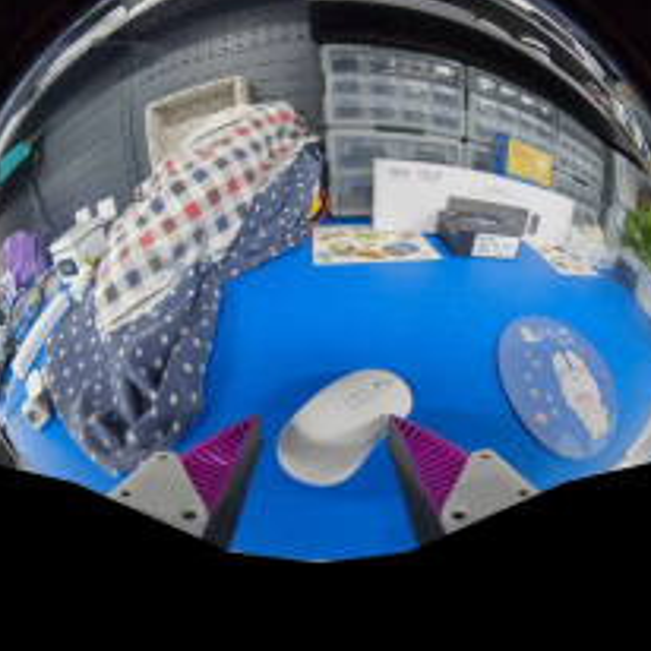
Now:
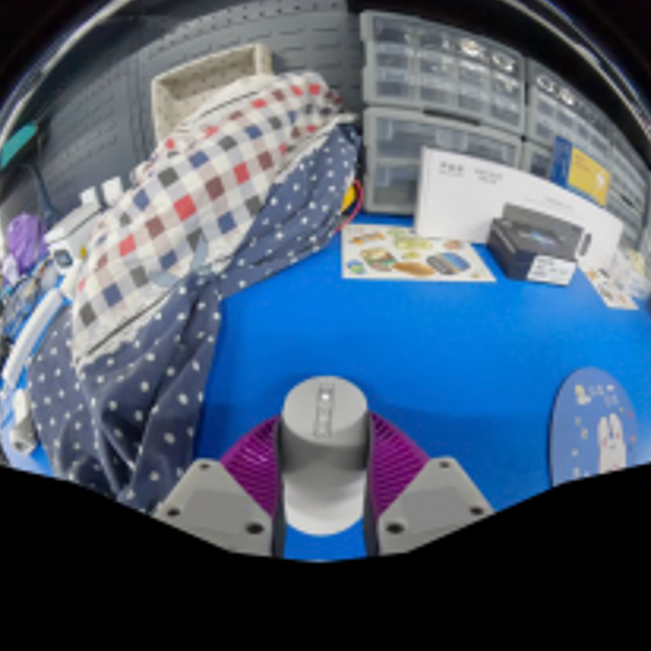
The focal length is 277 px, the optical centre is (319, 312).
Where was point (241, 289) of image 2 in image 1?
[234, 277]
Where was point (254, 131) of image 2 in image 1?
[240, 153]
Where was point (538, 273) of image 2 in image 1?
[482, 250]
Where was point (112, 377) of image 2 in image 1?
[136, 335]
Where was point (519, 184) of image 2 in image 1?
[460, 179]
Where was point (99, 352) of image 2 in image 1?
[122, 321]
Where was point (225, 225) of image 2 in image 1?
[221, 226]
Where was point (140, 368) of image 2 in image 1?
[160, 326]
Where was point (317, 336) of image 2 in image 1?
[296, 302]
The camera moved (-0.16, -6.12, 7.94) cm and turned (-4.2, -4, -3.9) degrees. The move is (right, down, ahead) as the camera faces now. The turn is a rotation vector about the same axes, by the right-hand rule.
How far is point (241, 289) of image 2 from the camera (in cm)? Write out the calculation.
Same point in image 1: (234, 277)
Lens distortion: small
Corrected for the turn = (234, 277) rotated by (4.2, 4, 3.9) degrees = (257, 252)
Parallax in y = 252 - 289 = -37 px
Pixels from centre = 252 - 312 = -60 px
Depth = (focal length * move down - pixels from centre * move ahead) / parallax = (277 * (-6.12) - (-60) * 7.94) / (-37) = (-1695.24 - (-476.4)) / (-37) = -1218.84 / (-37) = 32.9 cm
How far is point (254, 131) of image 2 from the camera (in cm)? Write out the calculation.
Same point in image 1: (240, 153)
Lens distortion: too large to triangulate
Estimated depth: about 25.5 cm
